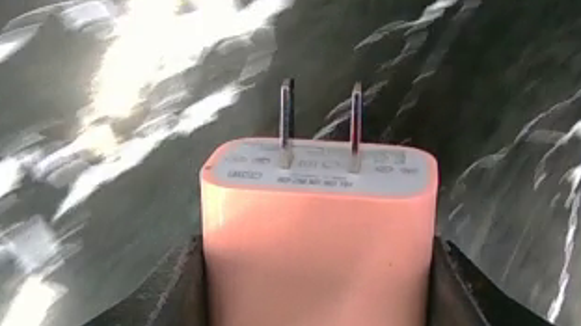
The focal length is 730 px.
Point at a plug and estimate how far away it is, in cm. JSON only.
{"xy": [315, 228], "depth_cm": 12.2}
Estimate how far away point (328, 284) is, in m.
0.124
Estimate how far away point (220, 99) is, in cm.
18.3
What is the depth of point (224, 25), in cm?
17.7
